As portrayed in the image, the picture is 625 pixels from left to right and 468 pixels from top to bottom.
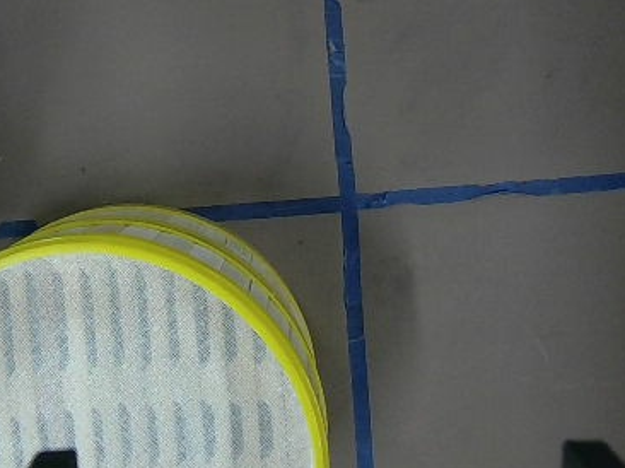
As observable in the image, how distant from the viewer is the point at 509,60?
47.0cm

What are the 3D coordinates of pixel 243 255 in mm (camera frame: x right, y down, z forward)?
(-38, 12, 441)

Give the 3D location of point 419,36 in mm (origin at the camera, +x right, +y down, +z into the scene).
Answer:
(63, -116, 466)

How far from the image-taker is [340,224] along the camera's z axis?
0.481m

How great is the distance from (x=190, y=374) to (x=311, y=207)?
0.128 m

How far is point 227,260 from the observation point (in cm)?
41.1

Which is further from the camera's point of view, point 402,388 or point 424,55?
point 402,388

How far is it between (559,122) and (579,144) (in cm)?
1.8

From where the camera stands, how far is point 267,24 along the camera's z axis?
46.0 cm

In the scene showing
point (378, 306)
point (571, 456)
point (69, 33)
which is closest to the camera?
point (571, 456)

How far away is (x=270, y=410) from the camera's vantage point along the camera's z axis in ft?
1.341

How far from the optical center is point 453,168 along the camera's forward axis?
0.479m

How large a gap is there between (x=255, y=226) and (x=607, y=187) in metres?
0.210

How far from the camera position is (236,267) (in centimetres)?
40.9

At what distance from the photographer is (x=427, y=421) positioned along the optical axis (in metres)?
0.502

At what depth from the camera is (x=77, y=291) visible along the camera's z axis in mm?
395

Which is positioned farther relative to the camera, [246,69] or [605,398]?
[605,398]

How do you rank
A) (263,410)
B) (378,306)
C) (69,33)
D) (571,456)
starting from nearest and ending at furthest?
1. (571,456)
2. (263,410)
3. (69,33)
4. (378,306)

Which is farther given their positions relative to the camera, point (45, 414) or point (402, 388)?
point (402, 388)

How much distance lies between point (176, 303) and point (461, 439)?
8.33 inches

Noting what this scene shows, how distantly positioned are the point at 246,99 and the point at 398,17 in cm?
10.1

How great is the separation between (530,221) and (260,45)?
19.2 cm

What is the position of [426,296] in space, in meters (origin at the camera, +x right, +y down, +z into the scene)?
(0.068, 0.037, 0.490)
